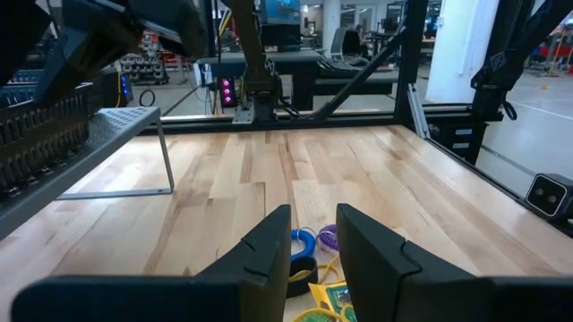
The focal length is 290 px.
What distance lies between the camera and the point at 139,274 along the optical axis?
0.304 meters

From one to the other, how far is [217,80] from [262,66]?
1.758ft

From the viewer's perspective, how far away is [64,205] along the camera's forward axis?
43.2 cm

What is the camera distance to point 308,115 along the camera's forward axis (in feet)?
2.533

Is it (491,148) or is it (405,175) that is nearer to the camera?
(405,175)

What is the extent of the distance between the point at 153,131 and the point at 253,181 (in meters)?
0.389

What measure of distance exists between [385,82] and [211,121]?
0.687m

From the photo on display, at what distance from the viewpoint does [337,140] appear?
670 millimetres

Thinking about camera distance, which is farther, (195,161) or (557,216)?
(195,161)

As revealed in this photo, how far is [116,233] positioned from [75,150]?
0.491ft

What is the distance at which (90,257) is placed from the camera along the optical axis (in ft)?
1.078

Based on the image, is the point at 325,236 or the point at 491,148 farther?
the point at 491,148

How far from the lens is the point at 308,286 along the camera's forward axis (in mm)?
276

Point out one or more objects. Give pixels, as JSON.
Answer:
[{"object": "purple ring", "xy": [328, 236]}, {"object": "blue ring", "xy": [303, 240]}]

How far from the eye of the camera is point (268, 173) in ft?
1.714

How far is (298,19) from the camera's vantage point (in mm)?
1296

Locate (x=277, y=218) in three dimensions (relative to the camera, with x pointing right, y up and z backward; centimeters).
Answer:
(-0.4, -1.7, -9.0)

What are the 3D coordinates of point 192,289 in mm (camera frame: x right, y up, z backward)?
(-12, -15, -35)
